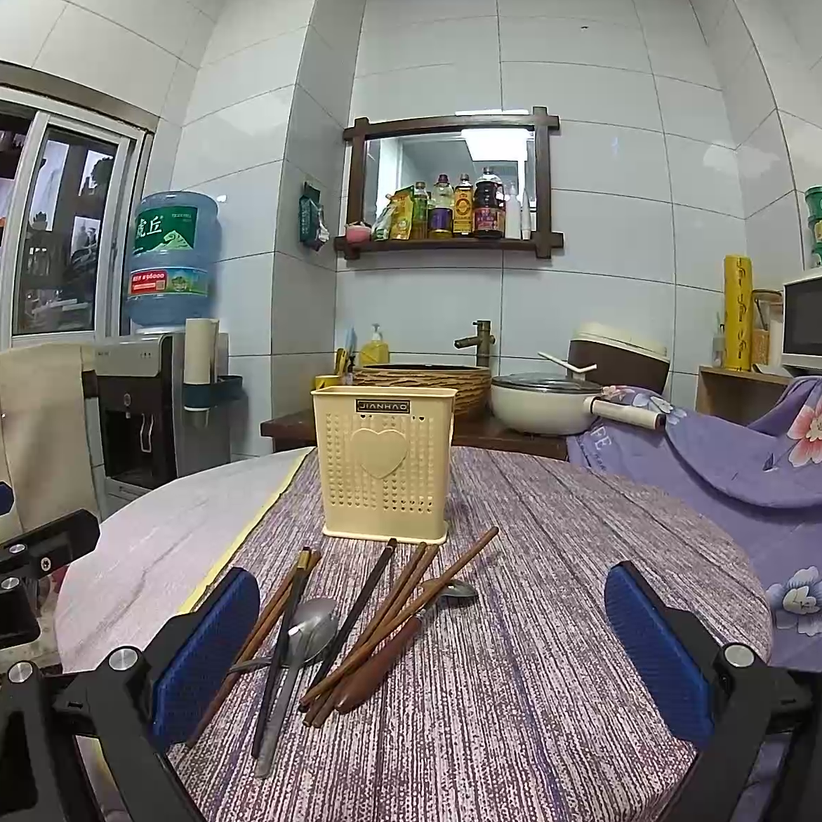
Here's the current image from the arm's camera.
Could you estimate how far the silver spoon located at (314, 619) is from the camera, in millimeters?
It's about 274 mm away.

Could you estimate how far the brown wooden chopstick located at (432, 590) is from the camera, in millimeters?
It's about 312 mm away.

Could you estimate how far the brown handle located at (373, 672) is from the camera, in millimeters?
It's about 234 mm away.

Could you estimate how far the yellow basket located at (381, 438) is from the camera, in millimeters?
It's about 418 mm away.

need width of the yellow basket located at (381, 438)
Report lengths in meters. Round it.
About 0.13 m, judging by the image.

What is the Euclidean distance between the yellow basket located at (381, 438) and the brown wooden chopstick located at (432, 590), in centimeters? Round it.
Looks like 16 cm.

